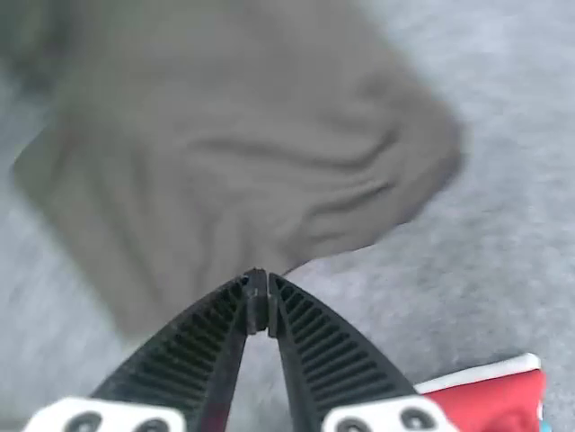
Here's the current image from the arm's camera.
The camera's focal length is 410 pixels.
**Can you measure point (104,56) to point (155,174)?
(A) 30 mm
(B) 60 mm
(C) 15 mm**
B

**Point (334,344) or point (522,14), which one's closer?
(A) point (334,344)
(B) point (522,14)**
A

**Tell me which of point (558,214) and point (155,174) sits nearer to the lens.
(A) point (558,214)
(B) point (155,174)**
B

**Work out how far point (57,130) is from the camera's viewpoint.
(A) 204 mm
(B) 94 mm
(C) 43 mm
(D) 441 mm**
A

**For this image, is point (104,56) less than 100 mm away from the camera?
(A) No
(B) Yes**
A

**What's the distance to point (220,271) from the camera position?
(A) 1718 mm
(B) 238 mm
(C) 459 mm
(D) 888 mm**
B

